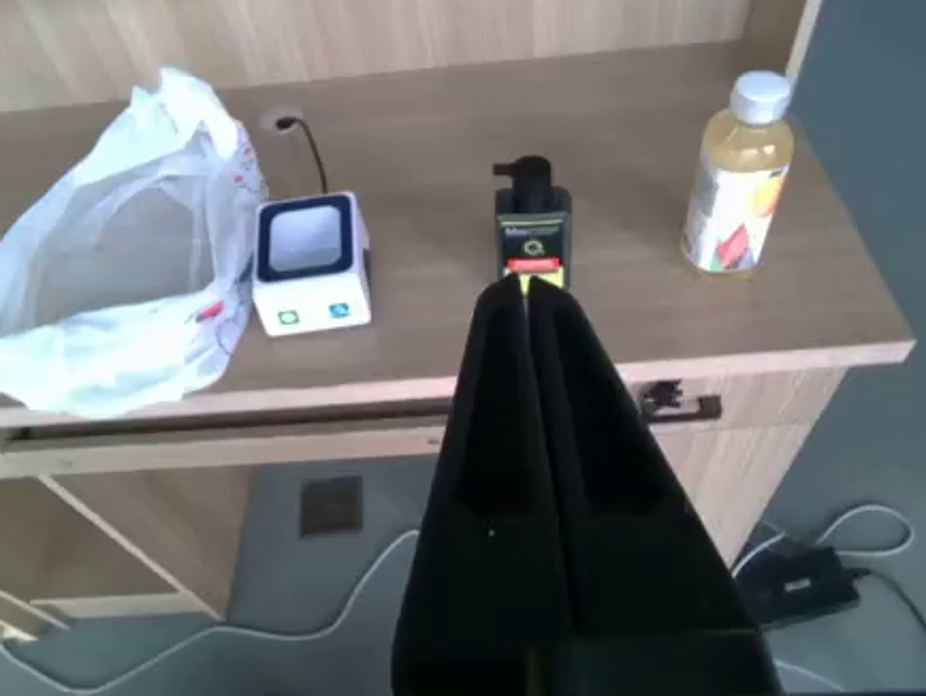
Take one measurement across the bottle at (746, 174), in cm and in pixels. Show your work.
Actual size ~ 5.9 cm
Edge pixels: (701, 163), (781, 183)
Size in pixels = sqrt((781 - 701)**2 + (183 - 163)**2) = 82 px
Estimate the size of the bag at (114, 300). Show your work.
Actual size ~ 30.9 cm
Edge pixels: (23, 402), (253, 149)
Size in pixels = sqrt((253 - 23)**2 + (402 - 149)**2) = 342 px
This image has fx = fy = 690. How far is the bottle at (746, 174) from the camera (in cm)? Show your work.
Depth = focal length * actual size / size in pixels = 690 * 5.9 / 82 = 49.6 cm
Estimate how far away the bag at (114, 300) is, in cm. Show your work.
Depth = focal length * actual size / size in pixels = 690 * 30.9 / 342 = 62.3 cm
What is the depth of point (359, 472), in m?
1.251
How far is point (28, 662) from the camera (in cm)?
111.5
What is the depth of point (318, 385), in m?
0.574
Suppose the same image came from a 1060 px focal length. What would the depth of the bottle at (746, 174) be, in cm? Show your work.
Depth = focal length * actual size / size in pixels = 1060 * 5.9 / 82 = 76.3 cm
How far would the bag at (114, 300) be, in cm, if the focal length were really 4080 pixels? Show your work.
Depth = focal length * actual size / size in pixels = 4080 * 30.9 / 342 = 368.6 cm
